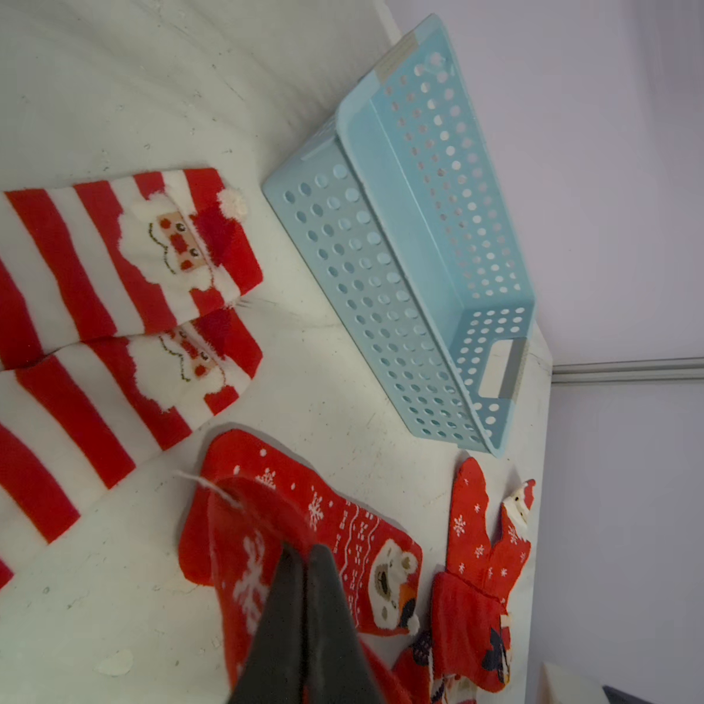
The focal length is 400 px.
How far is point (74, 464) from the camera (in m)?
0.183
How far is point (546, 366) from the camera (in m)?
0.755
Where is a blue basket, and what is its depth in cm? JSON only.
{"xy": [409, 172], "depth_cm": 41.1}
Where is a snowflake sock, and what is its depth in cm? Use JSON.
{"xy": [378, 555], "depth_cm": 33.3}
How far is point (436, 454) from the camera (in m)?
0.433
